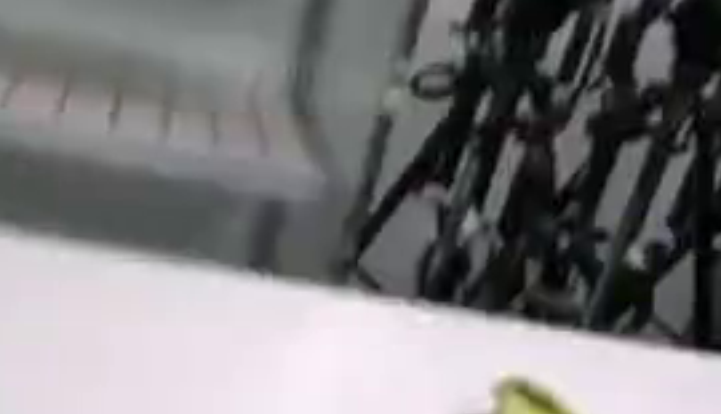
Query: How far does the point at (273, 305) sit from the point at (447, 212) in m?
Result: 0.68m
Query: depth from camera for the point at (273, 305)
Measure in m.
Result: 0.52m
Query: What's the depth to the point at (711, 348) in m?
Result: 1.41m
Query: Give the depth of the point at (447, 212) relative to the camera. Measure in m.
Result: 1.18m
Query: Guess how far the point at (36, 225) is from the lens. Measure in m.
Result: 1.30m
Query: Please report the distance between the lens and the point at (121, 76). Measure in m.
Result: 1.16m
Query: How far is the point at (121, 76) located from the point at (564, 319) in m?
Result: 0.69m
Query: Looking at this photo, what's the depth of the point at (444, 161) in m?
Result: 1.32m
